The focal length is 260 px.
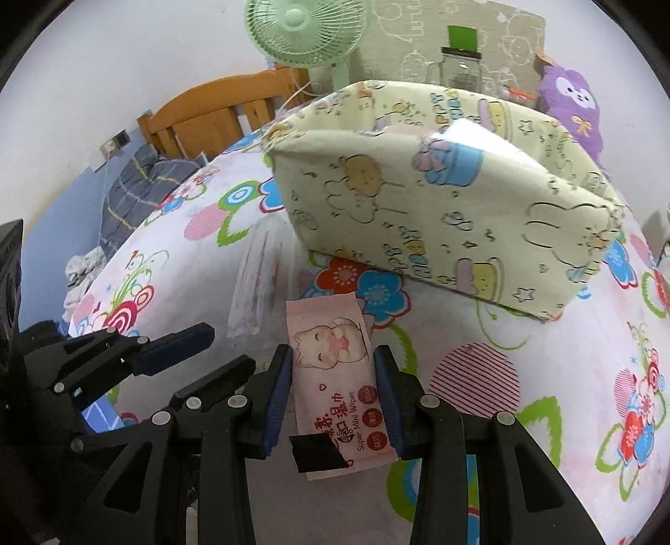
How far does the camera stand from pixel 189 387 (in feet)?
0.338

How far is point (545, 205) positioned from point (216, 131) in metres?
0.984

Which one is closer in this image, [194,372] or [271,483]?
[271,483]

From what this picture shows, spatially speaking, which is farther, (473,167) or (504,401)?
(504,401)

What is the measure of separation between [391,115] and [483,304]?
18.9cm

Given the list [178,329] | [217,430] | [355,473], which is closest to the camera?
[217,430]

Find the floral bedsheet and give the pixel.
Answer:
(586, 360)

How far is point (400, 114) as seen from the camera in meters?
0.198

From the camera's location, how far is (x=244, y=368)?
12.8cm

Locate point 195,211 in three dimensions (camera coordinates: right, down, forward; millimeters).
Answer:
(-169, -92, 274)

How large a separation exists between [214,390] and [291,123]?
154 millimetres

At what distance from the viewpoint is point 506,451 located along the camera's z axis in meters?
0.050

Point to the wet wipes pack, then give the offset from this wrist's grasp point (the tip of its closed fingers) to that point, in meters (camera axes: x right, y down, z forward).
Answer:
(335, 377), offset (0.000, 0.004, -0.018)

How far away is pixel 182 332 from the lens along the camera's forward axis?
13.5 centimetres

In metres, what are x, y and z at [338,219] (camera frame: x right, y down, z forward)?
(0.003, -0.039, 0.147)

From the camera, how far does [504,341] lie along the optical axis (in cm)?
13.3

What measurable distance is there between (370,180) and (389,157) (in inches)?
0.68

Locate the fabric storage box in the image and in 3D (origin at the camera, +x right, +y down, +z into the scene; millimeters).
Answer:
(452, 201), at (54, -38, 102)

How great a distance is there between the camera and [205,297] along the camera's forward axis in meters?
0.189

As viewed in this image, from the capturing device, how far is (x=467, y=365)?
0.423 ft
